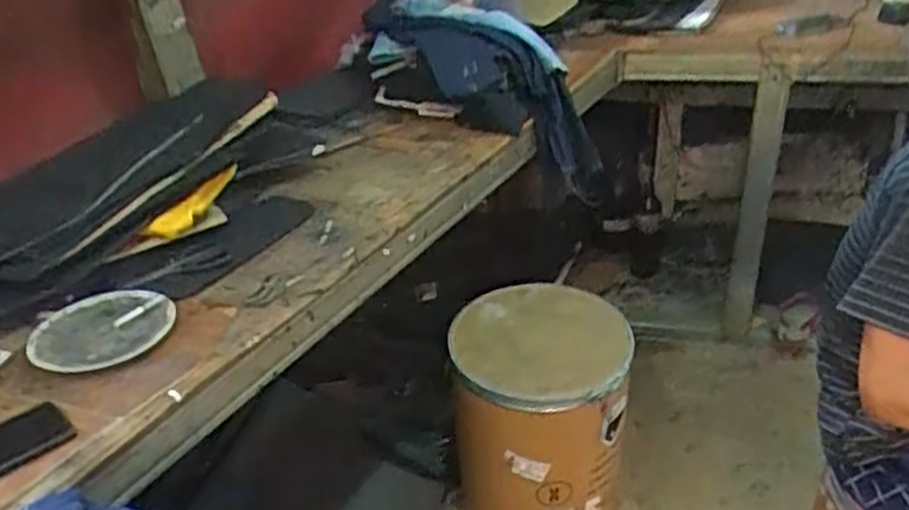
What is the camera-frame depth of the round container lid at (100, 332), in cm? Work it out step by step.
Edge pixels: (26, 357), (177, 308)
Actual size parallel to the image plane ≈ 20.1 cm
Size in pixels = √((177 - 26)² + (357 - 308)²) = 159 px
Focal length ≈ 790 px
Depth = focal length · actual size / size in pixels = 790 · 20.1 / 159 = 99.9 cm
